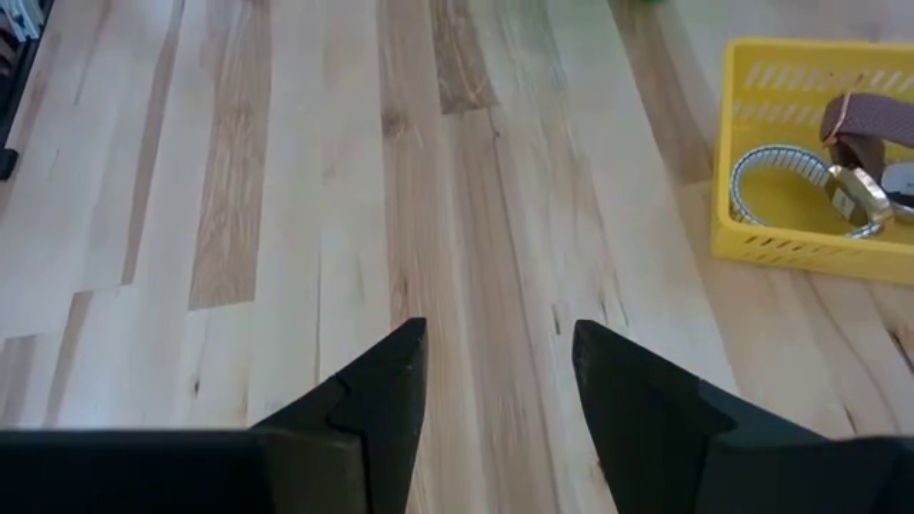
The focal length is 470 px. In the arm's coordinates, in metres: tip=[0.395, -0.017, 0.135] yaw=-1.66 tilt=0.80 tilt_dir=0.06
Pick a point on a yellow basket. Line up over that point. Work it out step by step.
Yellow basket: pixel (786, 73)
Spot straight below the gripper: (520, 411)
Offset right in the picture ≈ 0.151 m
Offset up in the picture ≈ 0.165 m
Picture right, in the arm's axes = (cos(yaw), sin(yaw)) = (cos(-1.66), sin(-1.66)) = (-0.089, -0.996)
Picture up, in the arm's axes = (-sin(yaw), cos(yaw)) = (0.996, -0.089)
Move = offset right * picture right + offset up * picture up = 0.151 * (-0.089, -0.996) + 0.165 * (0.996, -0.089) = (0.151, -0.165) m
New position = tip + move = (0.395, -0.017) + (0.151, -0.165) = (0.546, -0.182) m
Length of the move = sqrt(0.151^2 + (-0.165)^2) = 0.224 m
Lined up before moving (within 0.02 m)? 0.224 >= 0.02, so no
